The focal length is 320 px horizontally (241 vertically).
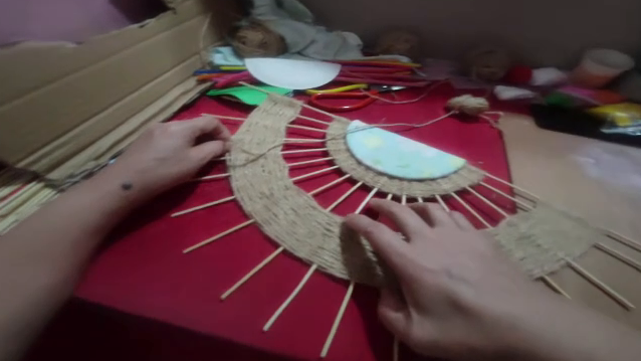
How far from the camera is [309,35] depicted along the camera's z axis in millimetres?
449

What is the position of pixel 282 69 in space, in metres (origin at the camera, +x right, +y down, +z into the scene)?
(-0.055, -0.206, 0.424)

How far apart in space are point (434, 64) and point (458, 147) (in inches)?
9.90

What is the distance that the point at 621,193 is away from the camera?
1.050 ft

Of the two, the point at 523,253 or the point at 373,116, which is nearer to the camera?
the point at 523,253

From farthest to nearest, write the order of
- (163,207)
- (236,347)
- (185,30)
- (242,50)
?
(242,50) → (185,30) → (163,207) → (236,347)

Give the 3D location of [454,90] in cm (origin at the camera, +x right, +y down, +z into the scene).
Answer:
(20.3, -17.8, 44.3)

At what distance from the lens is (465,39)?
53.1 centimetres

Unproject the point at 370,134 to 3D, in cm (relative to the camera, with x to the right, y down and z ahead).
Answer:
(5.7, -6.8, 34.7)

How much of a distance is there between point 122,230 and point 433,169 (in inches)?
11.07

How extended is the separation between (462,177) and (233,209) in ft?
0.732

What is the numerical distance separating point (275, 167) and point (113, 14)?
0.922ft

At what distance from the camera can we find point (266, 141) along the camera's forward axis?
0.346 meters

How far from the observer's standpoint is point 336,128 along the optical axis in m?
0.362

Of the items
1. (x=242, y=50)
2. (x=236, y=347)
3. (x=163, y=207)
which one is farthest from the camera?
(x=242, y=50)

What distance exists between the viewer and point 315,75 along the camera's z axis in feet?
1.397

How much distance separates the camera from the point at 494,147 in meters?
0.368

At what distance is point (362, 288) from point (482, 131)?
288 millimetres

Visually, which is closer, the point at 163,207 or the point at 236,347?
the point at 236,347

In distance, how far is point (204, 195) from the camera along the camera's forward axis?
0.311 meters

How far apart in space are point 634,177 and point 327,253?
0.358 m

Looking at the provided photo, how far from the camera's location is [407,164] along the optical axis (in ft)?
1.053

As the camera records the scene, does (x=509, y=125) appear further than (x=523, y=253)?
Yes
